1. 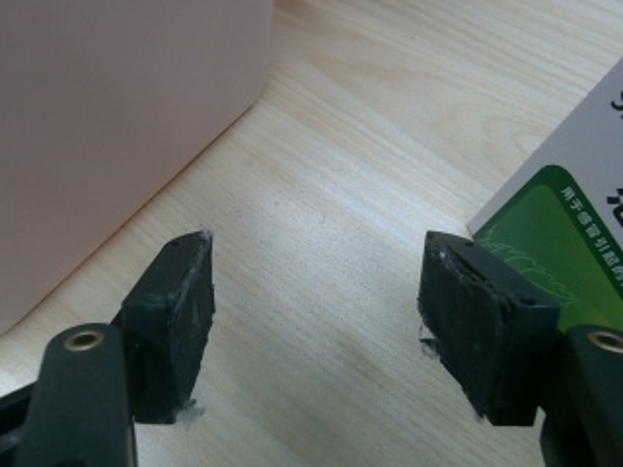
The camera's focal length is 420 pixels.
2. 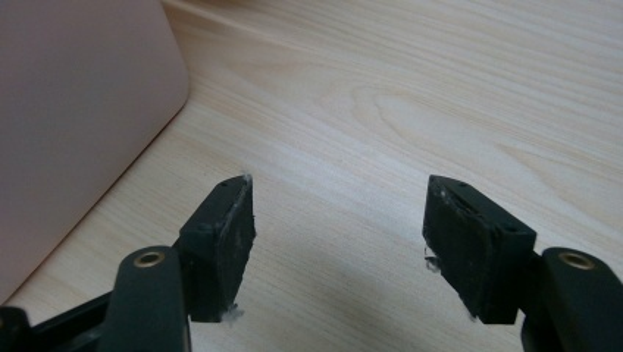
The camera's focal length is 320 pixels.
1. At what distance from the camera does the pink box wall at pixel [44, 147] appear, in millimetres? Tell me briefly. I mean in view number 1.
90 mm from the camera.
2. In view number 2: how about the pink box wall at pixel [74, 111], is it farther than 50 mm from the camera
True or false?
true
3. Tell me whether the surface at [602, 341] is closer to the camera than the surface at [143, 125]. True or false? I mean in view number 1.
true
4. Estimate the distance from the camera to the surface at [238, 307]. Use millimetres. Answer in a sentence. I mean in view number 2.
It's 127 mm away.
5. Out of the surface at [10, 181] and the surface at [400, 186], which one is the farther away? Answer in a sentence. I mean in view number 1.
The surface at [400, 186] is more distant.
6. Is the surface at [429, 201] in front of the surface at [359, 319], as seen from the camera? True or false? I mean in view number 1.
false
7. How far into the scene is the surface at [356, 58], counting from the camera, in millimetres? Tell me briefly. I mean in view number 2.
Somewhere near 191 mm.
